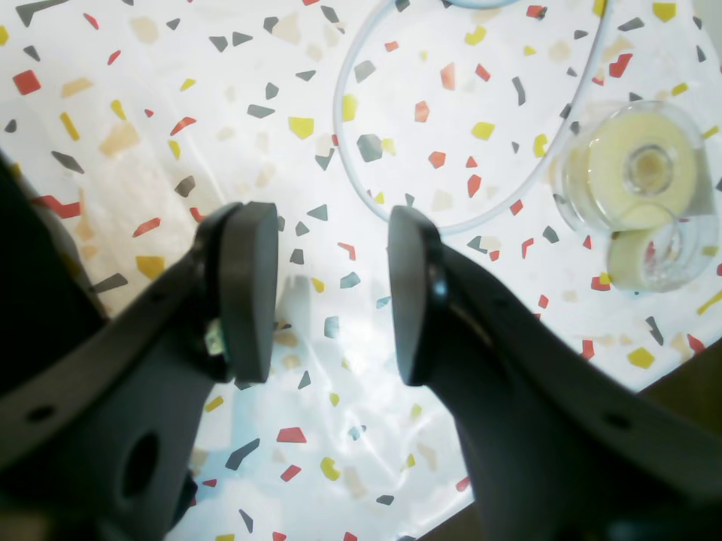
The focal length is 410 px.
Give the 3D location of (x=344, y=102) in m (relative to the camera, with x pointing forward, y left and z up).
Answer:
(0.207, 0.009, 0.084)

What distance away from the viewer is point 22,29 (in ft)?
0.564

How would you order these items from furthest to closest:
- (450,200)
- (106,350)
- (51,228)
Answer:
(450,200) → (51,228) → (106,350)

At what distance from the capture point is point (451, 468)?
0.219 meters

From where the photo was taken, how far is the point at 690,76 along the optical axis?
0.832 ft

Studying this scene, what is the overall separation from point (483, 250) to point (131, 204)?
177mm

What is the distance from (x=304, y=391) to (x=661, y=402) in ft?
0.666

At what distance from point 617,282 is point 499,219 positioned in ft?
0.256

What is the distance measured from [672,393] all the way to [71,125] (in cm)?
34.6

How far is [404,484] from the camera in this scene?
0.698 feet

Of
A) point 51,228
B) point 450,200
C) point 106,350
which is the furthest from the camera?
point 450,200

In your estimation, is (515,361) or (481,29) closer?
(515,361)

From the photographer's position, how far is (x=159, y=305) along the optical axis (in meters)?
0.078

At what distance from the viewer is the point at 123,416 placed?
0.199 feet

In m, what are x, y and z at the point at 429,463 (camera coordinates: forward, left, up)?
(0.216, -0.035, -0.100)

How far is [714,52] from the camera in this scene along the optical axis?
0.257 m

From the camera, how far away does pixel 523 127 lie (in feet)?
0.754

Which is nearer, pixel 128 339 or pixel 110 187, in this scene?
pixel 128 339

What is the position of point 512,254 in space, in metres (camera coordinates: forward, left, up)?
(0.228, -0.080, 0.009)

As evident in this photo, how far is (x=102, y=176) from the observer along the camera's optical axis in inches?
7.12

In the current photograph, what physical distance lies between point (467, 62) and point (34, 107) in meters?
0.212

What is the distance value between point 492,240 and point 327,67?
12.3cm
